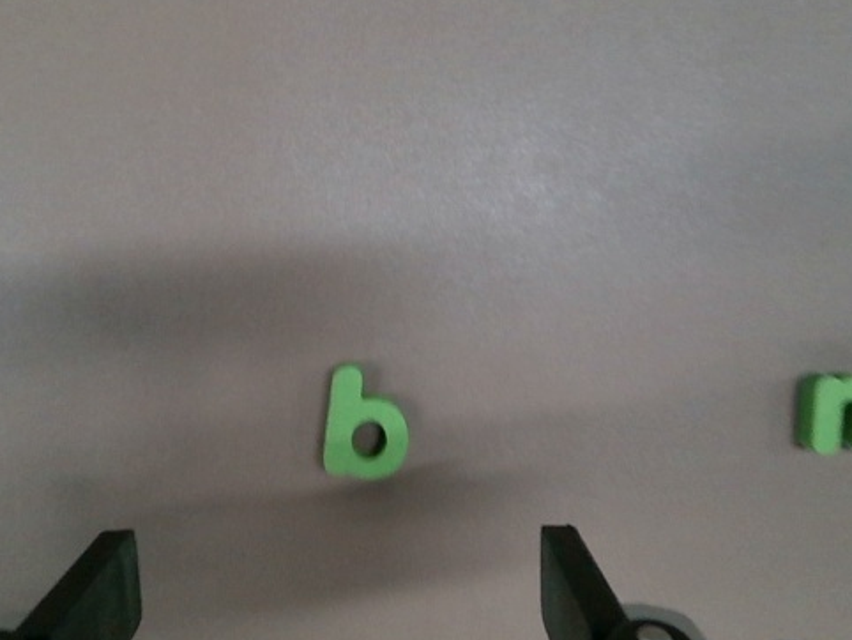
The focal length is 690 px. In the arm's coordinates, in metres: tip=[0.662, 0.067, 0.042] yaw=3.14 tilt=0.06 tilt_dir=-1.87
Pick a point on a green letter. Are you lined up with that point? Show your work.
Green letter: pixel (361, 425)
Where the gripper would land: (345, 479)
Gap right in the image ≈ 0.005 m
Gap up in the image ≈ 0.014 m
Image right, in the arm's axes = (cos(yaw), sin(yaw)) = (cos(3.14), sin(3.14)) = (-1.000, 0.002)
Image up, in the arm's axes = (-sin(yaw), cos(yaw)) = (-0.002, -1.000)
Move = gap right × image right + gap up × image up = 0.005 × (-1.000, 0.002) + 0.014 × (-0.002, -1.000) = (-0.005, -0.014) m
Target = tip + move = (0.662, 0.067) + (-0.005, -0.014) = (0.657, 0.053) m
Length of the move = √((-0.005)² + (-0.014)²) = 0.015 m
Lined up (within 0.02 m)? 0.015 < 0.02, so yes
